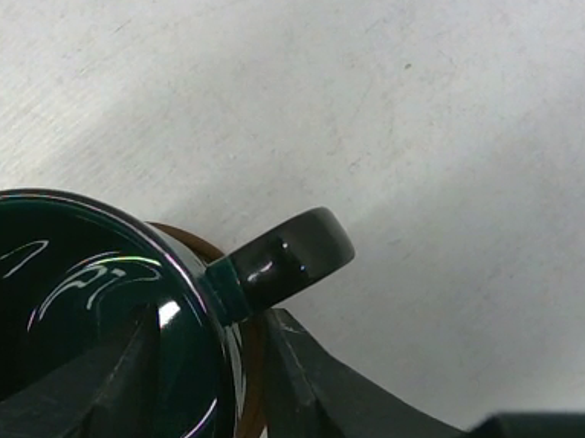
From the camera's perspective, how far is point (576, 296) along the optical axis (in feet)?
0.747

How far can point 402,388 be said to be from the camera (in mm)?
224

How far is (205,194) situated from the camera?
23.4 centimetres

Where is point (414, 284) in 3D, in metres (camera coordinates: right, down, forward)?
(0.045, 0.025, 0.229)

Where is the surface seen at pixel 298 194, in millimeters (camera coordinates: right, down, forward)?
(2, -9, 234)

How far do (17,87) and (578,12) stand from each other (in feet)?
0.726

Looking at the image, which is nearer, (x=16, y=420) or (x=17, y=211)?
(x=16, y=420)

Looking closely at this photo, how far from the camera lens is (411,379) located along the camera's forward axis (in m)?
0.225

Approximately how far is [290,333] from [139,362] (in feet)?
0.102

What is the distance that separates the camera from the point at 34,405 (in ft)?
0.260

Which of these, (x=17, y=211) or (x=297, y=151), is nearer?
(x=17, y=211)

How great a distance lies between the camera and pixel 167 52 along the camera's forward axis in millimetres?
242

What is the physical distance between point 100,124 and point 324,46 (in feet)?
0.310

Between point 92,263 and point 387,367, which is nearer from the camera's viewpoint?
point 92,263

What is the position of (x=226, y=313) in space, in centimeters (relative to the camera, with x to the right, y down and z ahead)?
(-1.4, 2.1, 12.9)

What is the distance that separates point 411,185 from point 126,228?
0.138 m

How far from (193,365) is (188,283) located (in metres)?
0.070

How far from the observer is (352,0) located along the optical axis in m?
0.243

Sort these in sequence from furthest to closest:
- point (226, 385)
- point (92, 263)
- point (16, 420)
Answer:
point (92, 263) > point (226, 385) > point (16, 420)

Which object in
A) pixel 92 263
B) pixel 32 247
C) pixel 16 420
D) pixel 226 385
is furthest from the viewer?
pixel 92 263

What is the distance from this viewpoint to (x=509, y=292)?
0.749 ft

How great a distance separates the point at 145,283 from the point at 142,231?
0.068 m

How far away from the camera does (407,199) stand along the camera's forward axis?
233 mm
